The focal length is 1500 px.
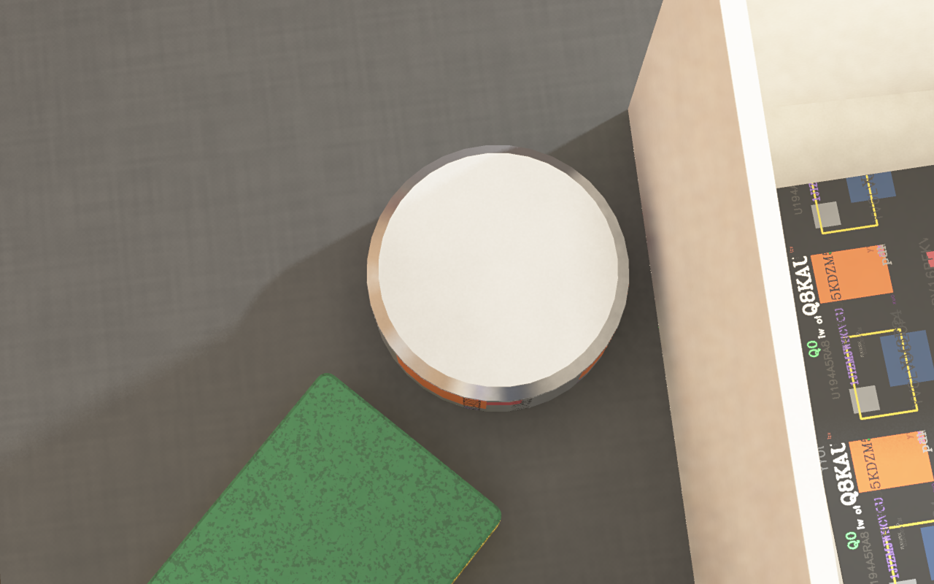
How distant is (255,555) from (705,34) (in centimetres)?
21.5

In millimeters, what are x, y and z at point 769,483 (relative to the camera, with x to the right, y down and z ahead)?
(73, 46, 362)

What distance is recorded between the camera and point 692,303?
0.441 meters

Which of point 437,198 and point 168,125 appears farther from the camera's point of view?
point 168,125

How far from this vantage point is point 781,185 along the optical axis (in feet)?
1.711

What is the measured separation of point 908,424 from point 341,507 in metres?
0.185

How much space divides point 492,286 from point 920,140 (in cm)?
16.4

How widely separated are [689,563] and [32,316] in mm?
238

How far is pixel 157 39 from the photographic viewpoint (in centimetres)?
53.5

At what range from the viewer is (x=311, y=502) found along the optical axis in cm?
47.4

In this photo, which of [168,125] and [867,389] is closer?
[867,389]

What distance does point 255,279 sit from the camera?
1.699 feet

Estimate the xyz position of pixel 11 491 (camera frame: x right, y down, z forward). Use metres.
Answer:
(-0.152, 0.067, 0.503)

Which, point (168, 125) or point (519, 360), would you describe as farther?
point (168, 125)

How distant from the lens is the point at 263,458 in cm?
47.6

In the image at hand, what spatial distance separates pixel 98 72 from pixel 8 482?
5.76 inches

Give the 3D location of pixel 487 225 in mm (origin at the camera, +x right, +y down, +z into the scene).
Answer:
(6, -21, 485)

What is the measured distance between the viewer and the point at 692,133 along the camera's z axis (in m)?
0.412

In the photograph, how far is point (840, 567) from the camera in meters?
0.479

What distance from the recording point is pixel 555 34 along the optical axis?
536mm
